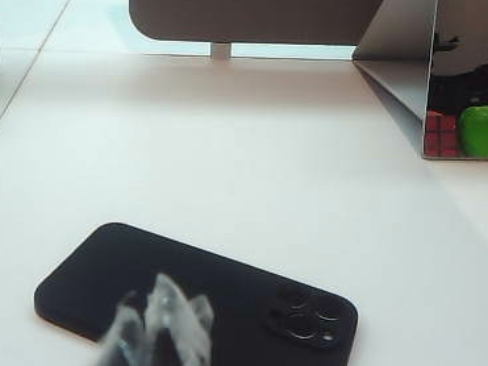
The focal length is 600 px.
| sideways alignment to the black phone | right by 2.7 centimeters |
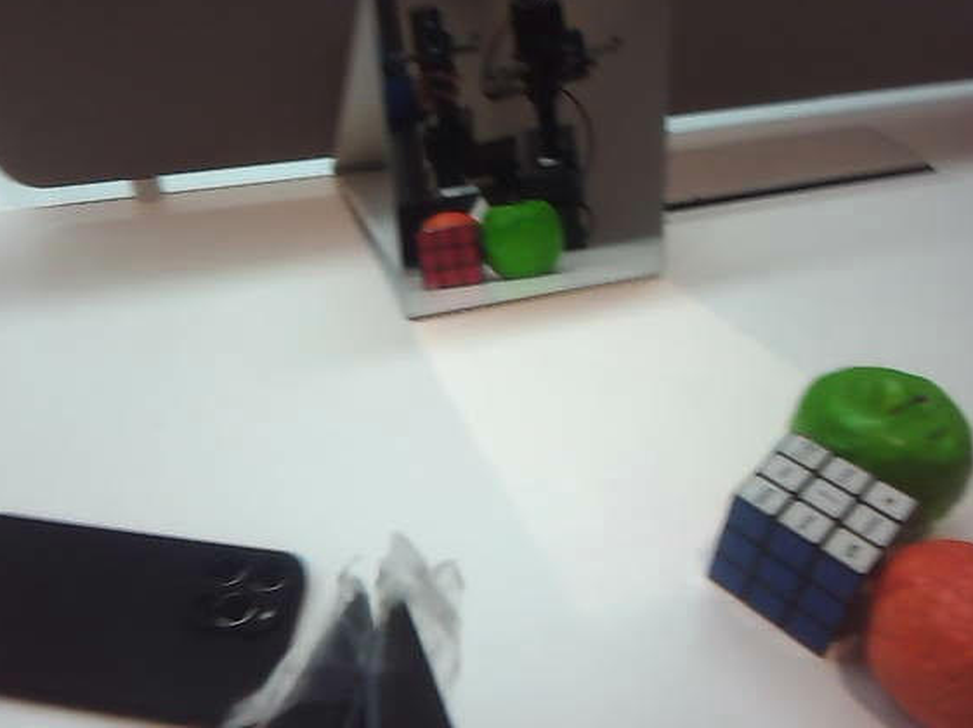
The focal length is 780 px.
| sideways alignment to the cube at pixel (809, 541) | right by 15.2 centimeters |
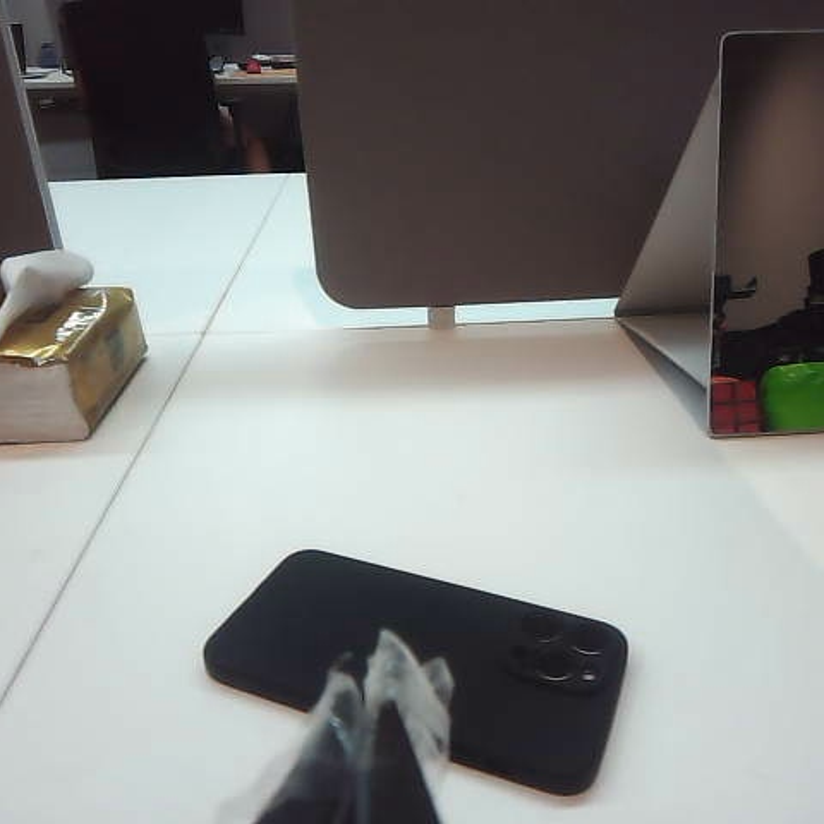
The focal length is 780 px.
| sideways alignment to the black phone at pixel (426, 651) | right by 0.2 centimeters |
